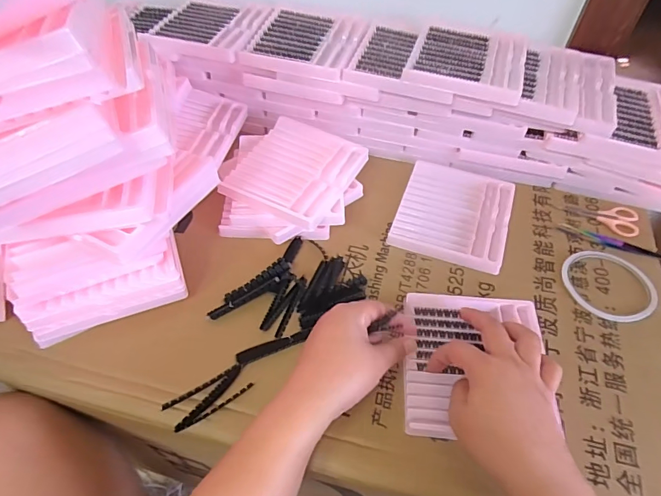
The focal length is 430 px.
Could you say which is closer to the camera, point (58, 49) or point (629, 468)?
point (58, 49)

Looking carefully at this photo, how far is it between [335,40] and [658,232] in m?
1.23

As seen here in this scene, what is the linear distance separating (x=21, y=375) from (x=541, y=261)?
56.6 centimetres

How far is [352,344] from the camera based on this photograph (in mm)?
367

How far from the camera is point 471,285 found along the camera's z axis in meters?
0.49

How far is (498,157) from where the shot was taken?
57.1cm

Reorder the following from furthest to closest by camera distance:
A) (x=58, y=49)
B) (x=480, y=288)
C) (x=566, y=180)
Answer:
1. (x=566, y=180)
2. (x=480, y=288)
3. (x=58, y=49)

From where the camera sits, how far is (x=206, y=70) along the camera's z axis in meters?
0.58

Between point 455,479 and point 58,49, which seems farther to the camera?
point 455,479

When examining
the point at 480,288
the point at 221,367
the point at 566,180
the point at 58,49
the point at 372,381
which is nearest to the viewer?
the point at 58,49

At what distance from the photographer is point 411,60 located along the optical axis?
0.52 metres

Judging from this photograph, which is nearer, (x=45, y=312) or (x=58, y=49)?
(x=58, y=49)

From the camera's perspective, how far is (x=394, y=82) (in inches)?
20.27

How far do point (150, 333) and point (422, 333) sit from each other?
11.00 inches

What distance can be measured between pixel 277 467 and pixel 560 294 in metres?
0.35

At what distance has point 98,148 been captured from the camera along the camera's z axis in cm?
28.4

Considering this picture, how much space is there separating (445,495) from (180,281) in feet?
1.02

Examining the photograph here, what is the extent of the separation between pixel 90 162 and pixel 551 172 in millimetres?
521

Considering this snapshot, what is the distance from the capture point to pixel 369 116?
1.894ft

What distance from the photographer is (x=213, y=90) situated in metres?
0.60

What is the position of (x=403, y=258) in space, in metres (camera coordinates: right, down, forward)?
(0.086, 0.012, 0.512)

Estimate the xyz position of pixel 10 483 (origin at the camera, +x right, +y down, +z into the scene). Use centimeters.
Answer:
(-28.4, 20.8, 37.9)

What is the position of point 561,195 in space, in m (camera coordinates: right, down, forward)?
(0.303, -0.068, 0.569)
